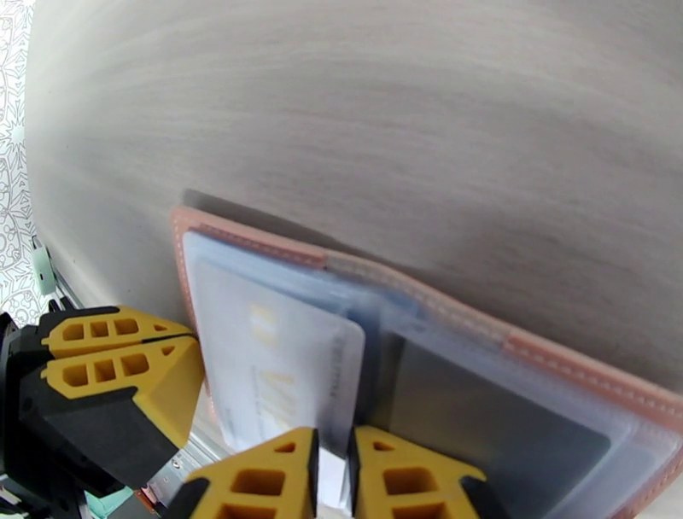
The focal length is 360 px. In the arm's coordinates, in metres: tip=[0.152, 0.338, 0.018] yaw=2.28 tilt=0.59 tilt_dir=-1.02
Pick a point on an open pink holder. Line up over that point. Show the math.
Open pink holder: at (256, 239)
Where the gripper would land: (349, 441)
Error right in the image ≈ -0.032 m
Error up in the image ≈ 0.050 m
Image right, in the arm's axes = (cos(yaw), sin(yaw)) = (cos(2.28), sin(2.28)) = (-0.651, 0.759)
Image up, in the arm's axes = (-sin(yaw), cos(yaw)) = (-0.759, -0.651)
Move = error right * image right + error up * image up = -0.032 * (-0.651, 0.759) + 0.050 * (-0.759, -0.651) = (-0.017, -0.057) m
New position = tip + move = (0.152, 0.338) + (-0.017, -0.057) = (0.135, 0.281) m
Distance to move = sqrt((-0.017)^2 + (-0.057)^2) = 0.059 m
Already lined up (within 0.02 m)? 0.059 >= 0.02, so no
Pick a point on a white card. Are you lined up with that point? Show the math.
White card: at (282, 367)
Where the gripper would land: (349, 441)
Error right in the image ≈ -0.023 m
Error up in the image ≈ 0.017 m
Image right, in the arm's axes = (cos(yaw), sin(yaw)) = (cos(2.28), sin(2.28)) = (-0.651, 0.759)
Image up, in the arm's axes = (-sin(yaw), cos(yaw)) = (-0.759, -0.651)
Move = error right * image right + error up * image up = -0.023 * (-0.651, 0.759) + 0.017 * (-0.759, -0.651) = (0.002, -0.029) m
New position = tip + move = (0.152, 0.338) + (0.002, -0.029) = (0.154, 0.309) m
Distance to move = sqrt(0.002^2 + (-0.029)^2) = 0.029 m
Lined up (within 0.02 m)? 0.029 >= 0.02, so no
